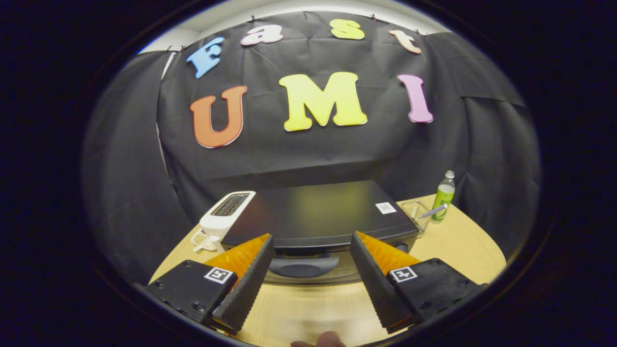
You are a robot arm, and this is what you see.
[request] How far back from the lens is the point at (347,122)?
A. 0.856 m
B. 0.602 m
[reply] B. 0.602 m
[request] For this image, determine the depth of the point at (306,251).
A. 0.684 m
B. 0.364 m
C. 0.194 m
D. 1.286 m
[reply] C. 0.194 m
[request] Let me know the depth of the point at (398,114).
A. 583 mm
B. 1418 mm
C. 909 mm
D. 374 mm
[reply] A. 583 mm
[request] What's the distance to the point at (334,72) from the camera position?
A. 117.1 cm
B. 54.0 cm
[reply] B. 54.0 cm
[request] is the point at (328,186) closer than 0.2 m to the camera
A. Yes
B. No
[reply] B. No
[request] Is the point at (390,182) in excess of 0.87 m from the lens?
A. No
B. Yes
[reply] A. No
